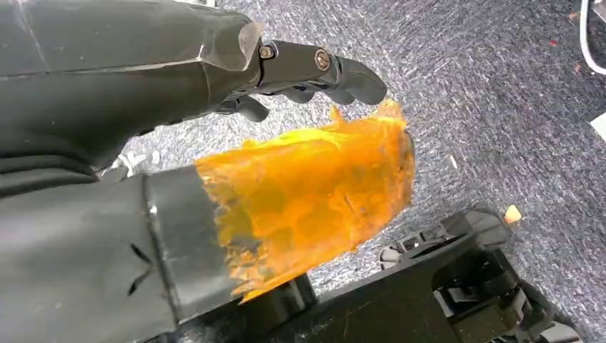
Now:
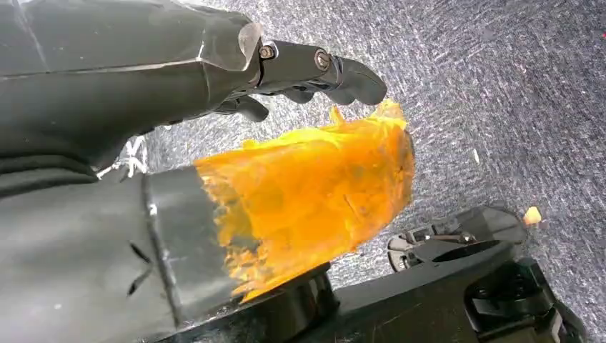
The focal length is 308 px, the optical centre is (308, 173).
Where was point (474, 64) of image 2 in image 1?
[442, 77]
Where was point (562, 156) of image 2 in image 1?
[531, 155]
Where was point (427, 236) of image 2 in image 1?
[416, 244]
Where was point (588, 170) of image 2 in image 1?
[556, 166]
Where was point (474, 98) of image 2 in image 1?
[445, 108]
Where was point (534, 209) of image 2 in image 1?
[513, 207]
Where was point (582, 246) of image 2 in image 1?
[561, 238]
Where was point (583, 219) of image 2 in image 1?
[559, 213]
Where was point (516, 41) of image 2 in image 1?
[476, 53]
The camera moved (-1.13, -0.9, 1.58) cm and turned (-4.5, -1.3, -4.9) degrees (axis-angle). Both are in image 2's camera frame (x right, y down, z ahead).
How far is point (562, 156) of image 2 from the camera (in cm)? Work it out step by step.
In image 1: (531, 155)
Lens distortion: small
With the camera's turn undone = (531, 155) rotated by (4.5, 1.3, 4.9) degrees = (545, 150)
Parallax in x = 545 - 562 = -17 px
Pixels from centre = 545 - 308 = 237 px
Depth = (focal length · move right - pixels from centre · move ahead) / parallax = (308 · (-1.13) - 237 · 1.58) / (-17) = (-348.04 - 374.46) / (-17) = -722.5 / (-17) = 42.5 cm
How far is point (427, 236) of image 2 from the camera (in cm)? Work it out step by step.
In image 1: (416, 244)
Lens distortion: small
With the camera's turn undone = (416, 244) rotated by (4.5, 1.3, 4.9) degrees = (417, 229)
Parallax in x = 417 - 427 = -10 px
Pixels from centre = 417 - 308 = 109 px
Depth = (focal length · move right - pixels from centre · move ahead) / parallax = (308 · (-1.13) - 109 · 1.58) / (-10) = (-348.04 - 172.22) / (-10) = -520.26 / (-10) = 52.0 cm
